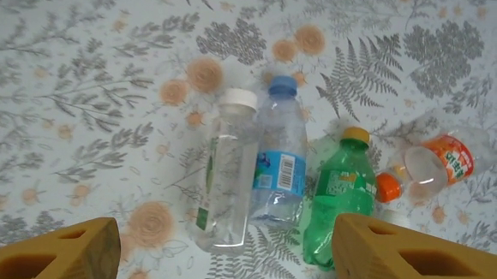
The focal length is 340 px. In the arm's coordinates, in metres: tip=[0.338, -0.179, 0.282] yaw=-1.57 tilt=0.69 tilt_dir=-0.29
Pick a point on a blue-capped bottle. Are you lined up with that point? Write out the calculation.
Blue-capped bottle: at (278, 181)
Going straight down, the gripper lands at: (166, 194)
Error right in the image ≈ 0.097 m
Error up in the image ≈ 0.012 m
Image right, in the arm's axes = (cos(yaw), sin(yaw)) = (cos(-1.57), sin(-1.57)) = (0.001, -1.000)
Image up, in the arm's axes = (-sin(yaw), cos(yaw)) = (1.000, 0.001)
Move = error right * image right + error up * image up = 0.097 * (0.001, -1.000) + 0.012 * (1.000, 0.001) = (0.012, -0.097) m
Goal = tip + move = (0.338, -0.179) + (0.012, -0.097) = (0.350, -0.276) m
Length of the move = sqrt(0.012^2 + (-0.097)^2) = 0.098 m
Lined up (within 0.02 m)? 0.098 >= 0.02, so no
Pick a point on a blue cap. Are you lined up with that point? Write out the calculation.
Blue cap: at (283, 85)
Going straight down, the gripper lands at: (166, 194)
Error right in the image ≈ 0.124 m
Error up in the image ≈ 0.117 m
Image right, in the arm's axes = (cos(yaw), sin(yaw)) = (cos(-1.57), sin(-1.57)) = (0.001, -1.000)
Image up, in the arm's axes = (-sin(yaw), cos(yaw)) = (1.000, 0.001)
Move = error right * image right + error up * image up = 0.124 * (0.001, -1.000) + 0.117 * (1.000, 0.001) = (0.117, -0.124) m
Goal = tip + move = (0.338, -0.179) + (0.117, -0.124) = (0.455, -0.303) m
Length of the move = sqrt(0.117^2 + (-0.124)^2) = 0.170 m
Lined up (within 0.02 m)? 0.170 >= 0.02, so no
